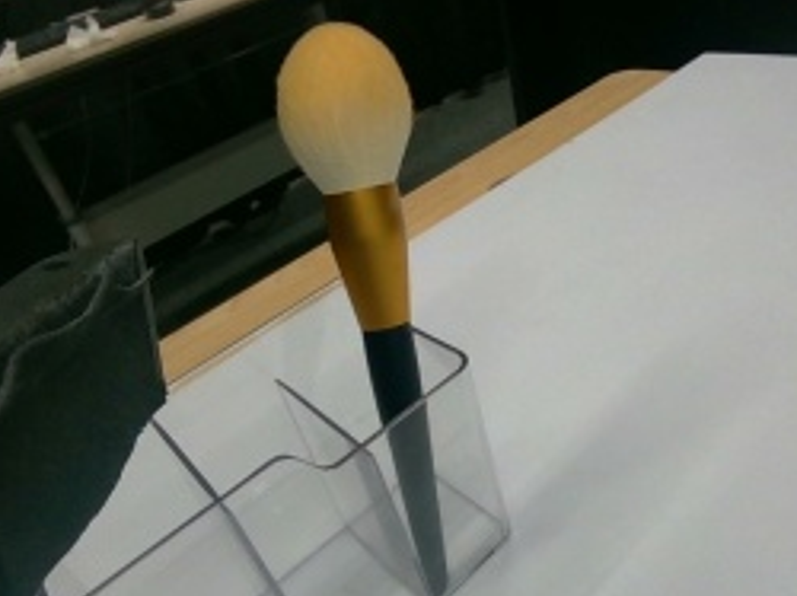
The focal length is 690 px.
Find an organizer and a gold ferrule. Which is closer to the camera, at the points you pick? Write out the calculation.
Organizer: pixel (240, 572), depth: about 18.3 cm
Gold ferrule: pixel (365, 211), depth: about 21.4 cm
Depths: 18.3 < 21.4
Closer to the camera: organizer
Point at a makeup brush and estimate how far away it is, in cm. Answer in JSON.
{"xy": [345, 106], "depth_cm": 20.3}
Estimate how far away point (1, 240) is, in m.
1.614
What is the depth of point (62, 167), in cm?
159.3
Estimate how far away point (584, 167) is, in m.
0.511
